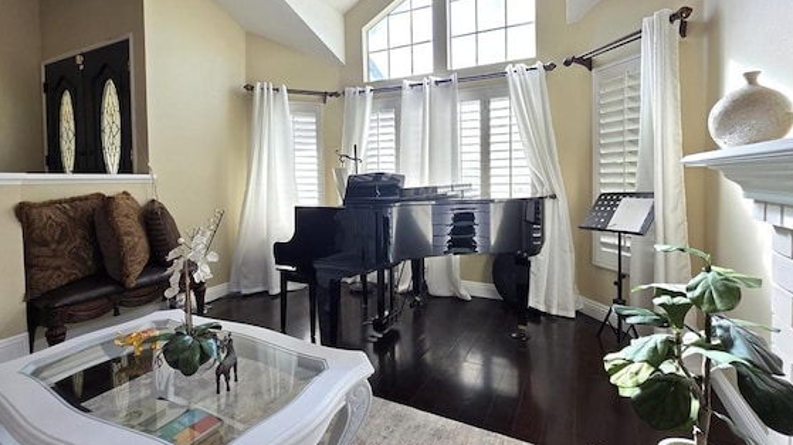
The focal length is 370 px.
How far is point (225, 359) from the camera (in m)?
1.406
